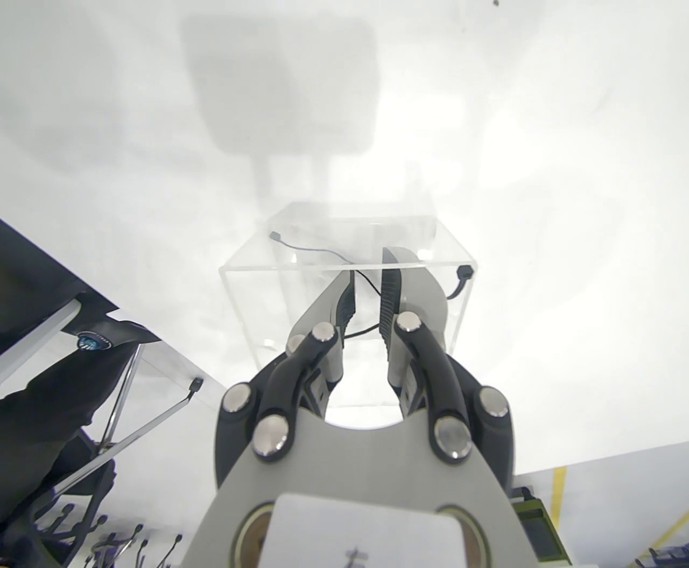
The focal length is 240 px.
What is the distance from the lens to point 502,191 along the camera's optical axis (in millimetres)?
121

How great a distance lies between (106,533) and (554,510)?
4.643m

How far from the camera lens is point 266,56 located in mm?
92

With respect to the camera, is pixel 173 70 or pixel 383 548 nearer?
pixel 383 548

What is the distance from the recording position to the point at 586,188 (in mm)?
120

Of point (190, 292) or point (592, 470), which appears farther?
point (592, 470)

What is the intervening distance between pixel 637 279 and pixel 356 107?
0.195 metres

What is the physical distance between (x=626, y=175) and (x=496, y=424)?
0.138 metres

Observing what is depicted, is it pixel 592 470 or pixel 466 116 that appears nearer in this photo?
pixel 466 116

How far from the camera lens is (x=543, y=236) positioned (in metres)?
0.134

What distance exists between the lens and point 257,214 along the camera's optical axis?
0.127 m

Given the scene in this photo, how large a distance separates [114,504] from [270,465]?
384.1 cm

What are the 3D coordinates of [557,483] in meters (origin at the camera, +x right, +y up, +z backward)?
(1.656, -1.882, -2.064)

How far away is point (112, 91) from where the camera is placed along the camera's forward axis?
97mm

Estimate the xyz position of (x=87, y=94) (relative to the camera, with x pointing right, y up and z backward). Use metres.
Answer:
(-0.114, 0.070, -0.097)

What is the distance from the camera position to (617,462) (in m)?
1.843

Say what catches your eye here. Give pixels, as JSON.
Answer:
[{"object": "small clear box", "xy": [345, 254]}]

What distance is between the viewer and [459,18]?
8.7 cm
